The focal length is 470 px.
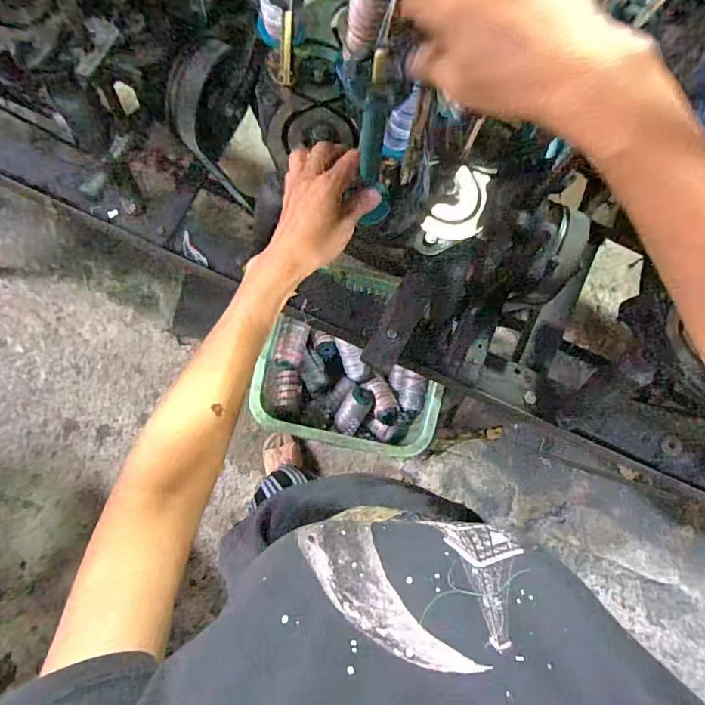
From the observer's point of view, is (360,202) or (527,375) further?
(527,375)

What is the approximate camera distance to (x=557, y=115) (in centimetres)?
22.9

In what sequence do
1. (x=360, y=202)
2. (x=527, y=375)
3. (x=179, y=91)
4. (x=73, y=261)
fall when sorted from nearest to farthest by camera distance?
(x=360, y=202) < (x=179, y=91) < (x=527, y=375) < (x=73, y=261)

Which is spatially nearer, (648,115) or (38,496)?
(648,115)

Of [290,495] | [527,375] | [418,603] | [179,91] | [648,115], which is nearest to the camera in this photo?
[648,115]

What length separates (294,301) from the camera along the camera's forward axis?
25.91 inches

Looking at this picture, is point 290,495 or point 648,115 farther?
point 290,495

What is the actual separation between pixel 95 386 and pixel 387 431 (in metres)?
0.75

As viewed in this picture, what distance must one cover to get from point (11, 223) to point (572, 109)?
58.10 inches

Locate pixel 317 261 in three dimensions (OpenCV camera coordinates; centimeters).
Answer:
(-2.6, -7.3, 39.9)

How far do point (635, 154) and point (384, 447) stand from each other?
72.3 centimetres

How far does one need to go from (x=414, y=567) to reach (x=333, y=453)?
0.99 m

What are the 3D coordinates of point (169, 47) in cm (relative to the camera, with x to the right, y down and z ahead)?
(-19.4, -32.8, 55.3)

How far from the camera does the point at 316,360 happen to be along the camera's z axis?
0.99 meters

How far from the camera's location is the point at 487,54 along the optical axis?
0.23m

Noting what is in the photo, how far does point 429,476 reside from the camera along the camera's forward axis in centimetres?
120.9

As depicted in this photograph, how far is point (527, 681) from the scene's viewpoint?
191 mm

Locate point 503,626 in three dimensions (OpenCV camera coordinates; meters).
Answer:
(0.075, 0.135, 0.218)

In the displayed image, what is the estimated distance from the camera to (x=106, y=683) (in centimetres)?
21.0

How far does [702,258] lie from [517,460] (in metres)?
1.09

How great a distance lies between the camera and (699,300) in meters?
0.24

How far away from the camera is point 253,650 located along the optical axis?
217 mm

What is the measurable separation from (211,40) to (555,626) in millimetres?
658
